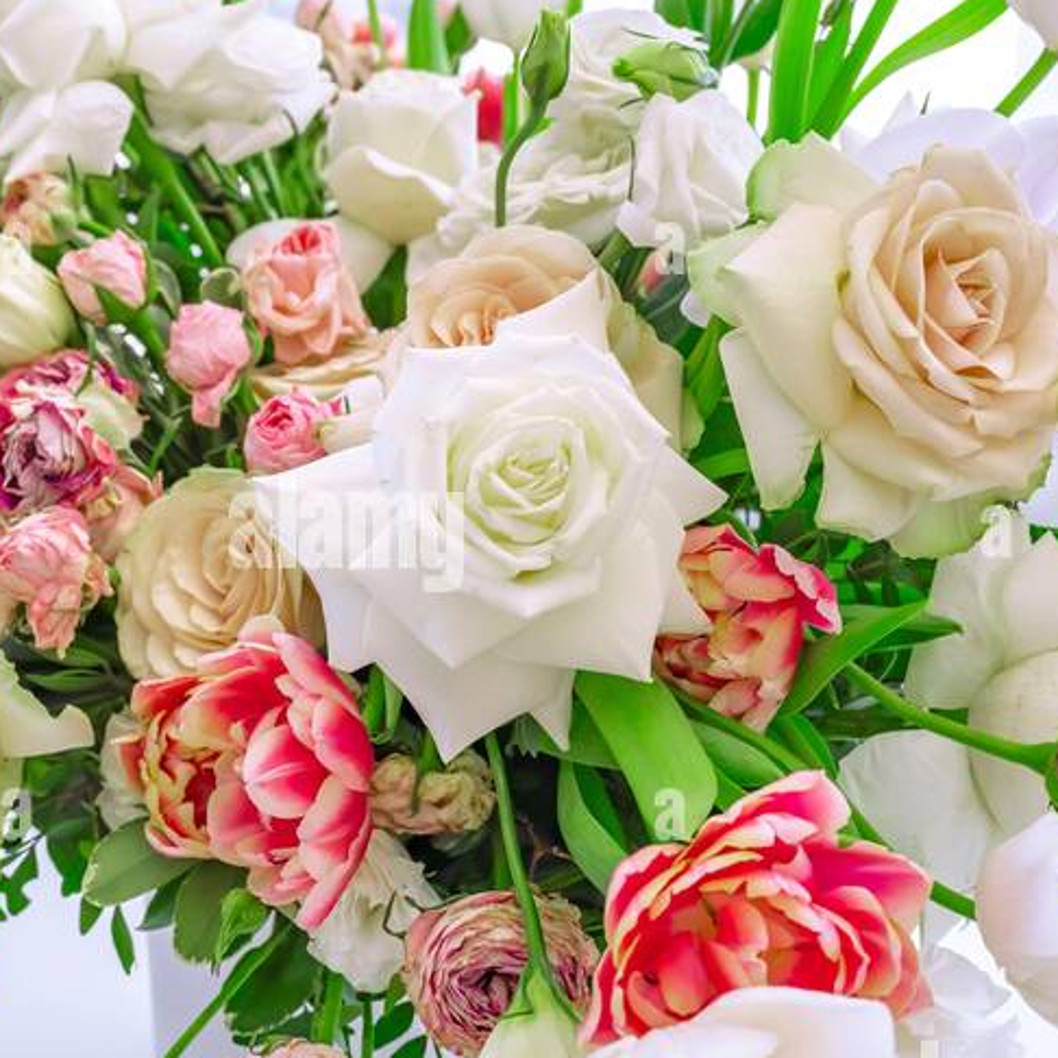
the cream rose at [900, 340] camera distance (cm) ... 67.3
greater camera distance (the spot at pixel [377, 168], the spot at pixel [752, 334]) ... spot at pixel [377, 168]
measured depth of the spot at pixel [919, 717] (cm) ... 73.3
the spot at pixel [582, 453] observed depth (cm) ... 66.6
